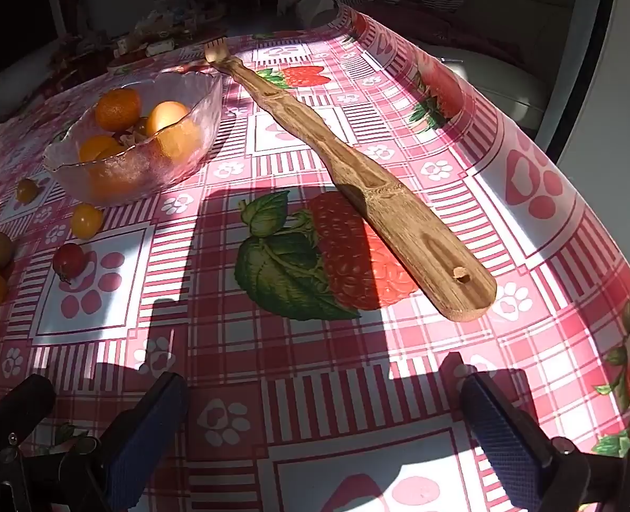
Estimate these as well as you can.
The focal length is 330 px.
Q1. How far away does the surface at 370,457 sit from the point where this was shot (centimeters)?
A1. The surface at 370,457 sits 9.2cm from the camera.

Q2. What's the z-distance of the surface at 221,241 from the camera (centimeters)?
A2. The estimated depth of the surface at 221,241 from the camera is 15.4cm.

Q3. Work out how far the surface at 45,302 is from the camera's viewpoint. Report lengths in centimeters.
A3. The surface at 45,302 sits 13.3cm from the camera.

